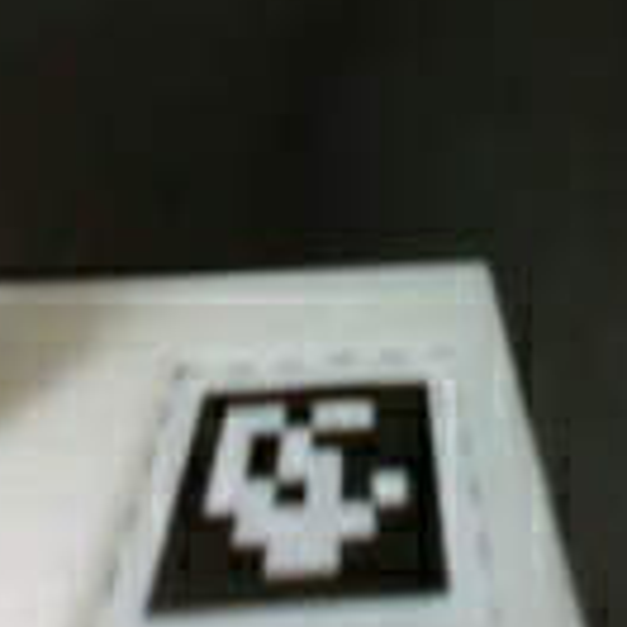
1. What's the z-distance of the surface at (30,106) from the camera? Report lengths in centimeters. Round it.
13
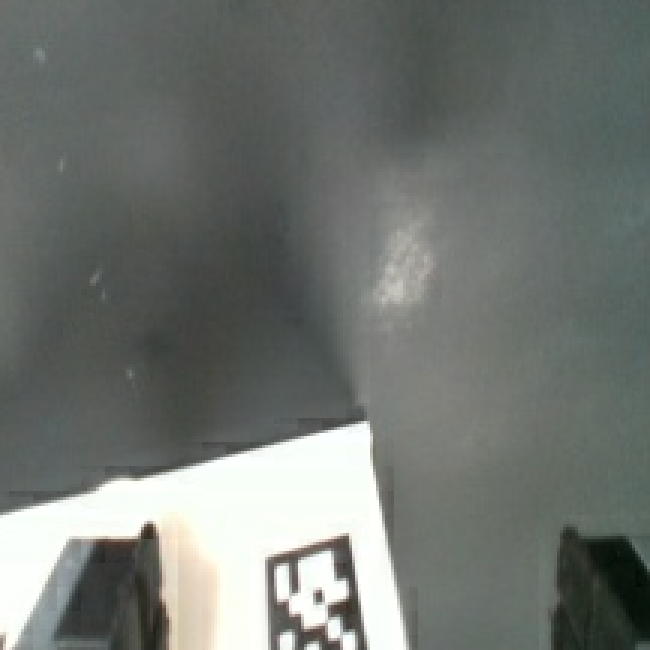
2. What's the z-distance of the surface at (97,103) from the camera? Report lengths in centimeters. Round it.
9
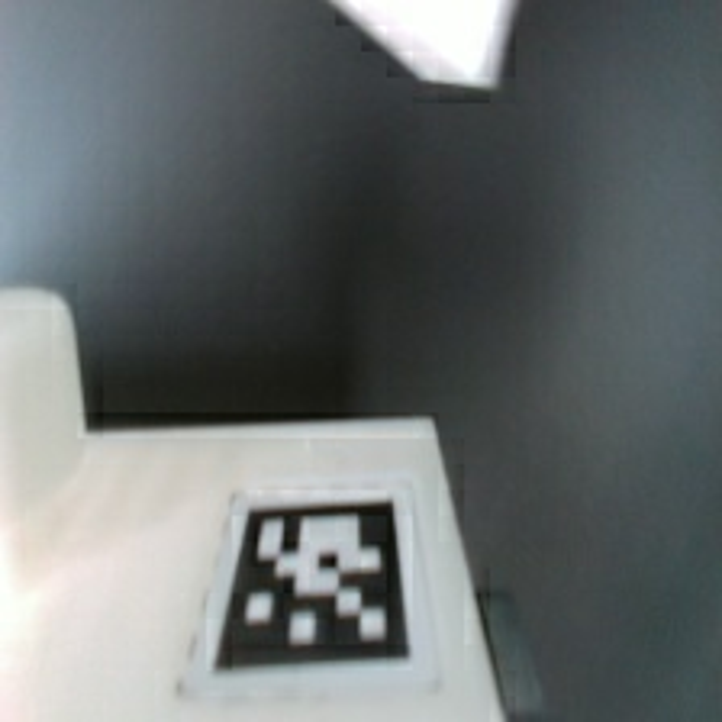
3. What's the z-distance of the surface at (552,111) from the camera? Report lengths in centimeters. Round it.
11
